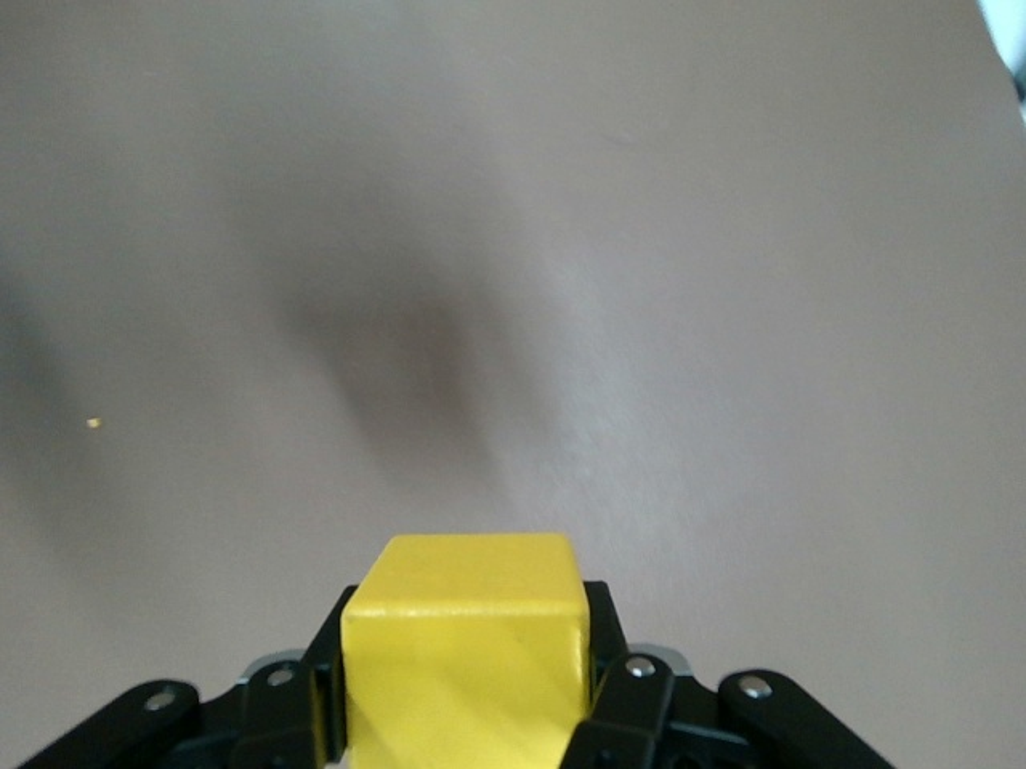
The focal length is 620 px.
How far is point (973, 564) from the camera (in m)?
0.31
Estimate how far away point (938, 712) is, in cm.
31.9
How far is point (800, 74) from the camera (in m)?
0.29
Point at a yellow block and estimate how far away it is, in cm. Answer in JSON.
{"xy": [465, 625], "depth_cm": 12.7}
